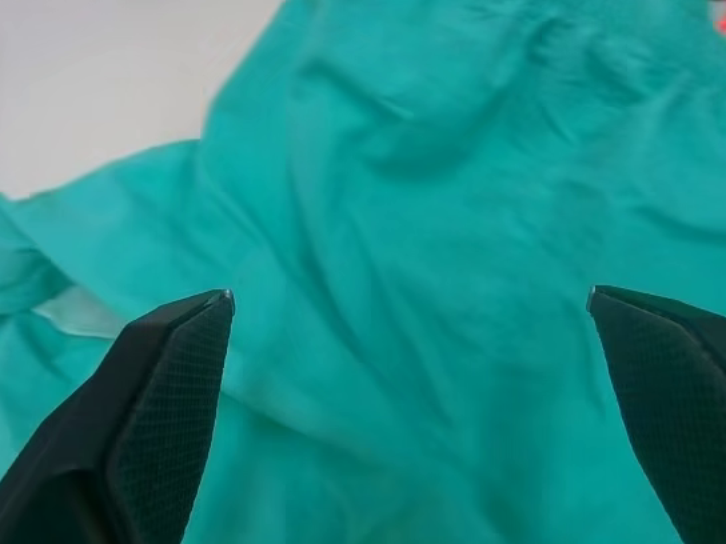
(1) Camera distance of the spot at pixel (151, 511)?
[a] 20 mm
[b] 67 mm
[c] 11 mm
[d] 37 mm
Solution: b
(2) i need the depth for the spot at pixel (510, 323)
[a] 186 mm
[b] 325 mm
Solution: a
(3) Compute the depth of the spot at pixel (390, 211) in camera coordinates.
[a] 104 mm
[b] 207 mm
[c] 52 mm
[d] 411 mm
Solution: b
(4) Camera distance of the spot at pixel (220, 215)?
[a] 356 mm
[b] 196 mm
Solution: b
(5) From the camera's point of view, which is nearer: the spot at pixel (52, 364) or the spot at pixel (475, 464)?
[a] the spot at pixel (52, 364)
[b] the spot at pixel (475, 464)
Solution: b
